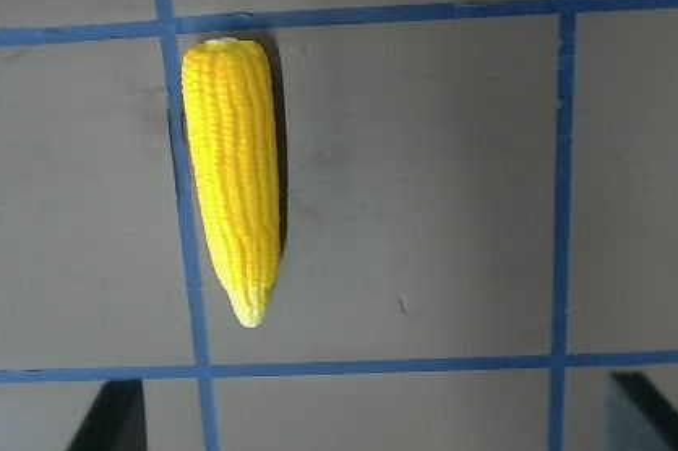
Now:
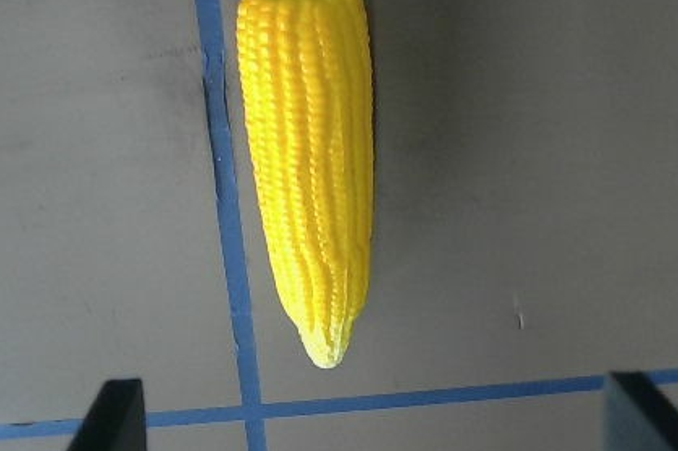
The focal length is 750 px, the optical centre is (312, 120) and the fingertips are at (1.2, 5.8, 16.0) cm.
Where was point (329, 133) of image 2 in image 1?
[237, 141]
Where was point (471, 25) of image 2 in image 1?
[348, 77]
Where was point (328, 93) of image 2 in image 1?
[236, 113]
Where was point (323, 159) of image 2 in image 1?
[234, 159]
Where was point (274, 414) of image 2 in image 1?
[220, 374]
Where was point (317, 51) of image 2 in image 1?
[228, 85]
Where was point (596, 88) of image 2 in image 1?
[443, 125]
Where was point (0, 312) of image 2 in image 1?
[24, 278]
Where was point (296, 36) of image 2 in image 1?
[214, 75]
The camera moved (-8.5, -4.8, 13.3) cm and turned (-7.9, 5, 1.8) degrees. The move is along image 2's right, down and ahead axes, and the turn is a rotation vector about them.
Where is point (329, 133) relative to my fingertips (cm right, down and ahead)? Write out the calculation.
In image 1: (237, 141)
Lens distortion: small
Without the rotation = (237, 141) rotated by (7.9, -5, -1.8) degrees = (169, 40)
Parallax in x = 169 - 329 = -160 px
Pixels from centre = 169 - 312 = -143 px
Depth = (focal length * move right - pixels from centre * move ahead) / parallax = (750 * (-8.5) - (-143) * 13.3) / (-160) = (-6375 - (-1901.9)) / (-160) = -4473.1 / (-160) = 28.0 cm
Right of the camera = (x - centre x) * depth / focal length = (329 - 312) * 28.0 / 750 = 0.6 cm
Down from the camera = (y - centre y) * depth / focal length = (133 - 120) * 28.0 / 750 = 0.5 cm
Offset = (right, down, depth) - fingertips = (0.6, 0.5, 28.0) - (1.2, 5.8, 16.0) = (-0.6, -5.3, 12.0) cm
Would the fingertips close on that exact spot? no
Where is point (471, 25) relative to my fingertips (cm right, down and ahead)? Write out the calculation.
In image 1: (348, 77)
Lens distortion: small
Without the rotation = (348, 77) rotated by (7.9, -5, -1.8) degrees = (279, -28)
Parallax in x = 279 - 471 = -192 px
Pixels from centre = 279 - 312 = -33 px
Depth = (focal length * move right - pixels from centre * move ahead) / parallax = (750 * (-8.5) - (-33) * 13.3) / (-192) = (-6375 - (-438.9)) / (-192) = -5936.1 / (-192) = 30.9 cm
Right of the camera = (x - centre x) * depth / focal length = (471 - 312) * 30.9 / 750 = 6.6 cm
Down from the camera = (y - centre y) * depth / focal length = (25 - 120) * 30.9 / 750 = -3.9 cm
Offset = (right, down, depth) - fingertips = (6.6, -3.9, 30.9) - (1.2, 5.8, 16.0) = (5.4, -9.7, 14.9) cm
Would the fingertips close on that exact spot? no
